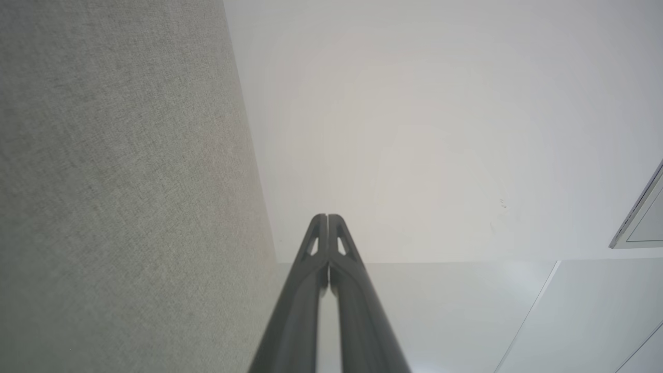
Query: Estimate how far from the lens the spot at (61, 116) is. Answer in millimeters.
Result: 125 millimeters.
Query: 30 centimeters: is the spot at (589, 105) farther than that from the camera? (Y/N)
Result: Y.
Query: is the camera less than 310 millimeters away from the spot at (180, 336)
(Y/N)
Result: Y.
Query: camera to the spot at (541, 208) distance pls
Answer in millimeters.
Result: 603 millimeters.
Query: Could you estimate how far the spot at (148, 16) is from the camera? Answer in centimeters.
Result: 18.7 centimeters.
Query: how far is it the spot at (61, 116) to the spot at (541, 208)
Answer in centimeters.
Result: 81.8 centimeters.
